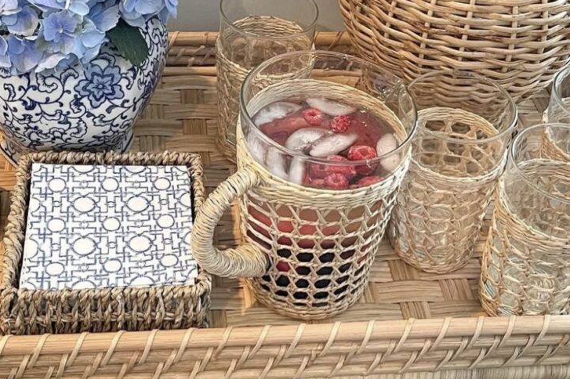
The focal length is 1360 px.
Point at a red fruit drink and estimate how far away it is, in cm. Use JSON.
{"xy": [317, 164], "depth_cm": 95.9}
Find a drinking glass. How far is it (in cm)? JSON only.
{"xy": [450, 167], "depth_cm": 107.9}
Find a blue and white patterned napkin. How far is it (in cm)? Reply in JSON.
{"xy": [107, 227], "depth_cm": 101.9}
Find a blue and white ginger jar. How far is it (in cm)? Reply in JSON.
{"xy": [70, 99], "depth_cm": 103.1}
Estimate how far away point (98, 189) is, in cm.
104.5
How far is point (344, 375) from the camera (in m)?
1.000
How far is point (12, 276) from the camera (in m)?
0.972
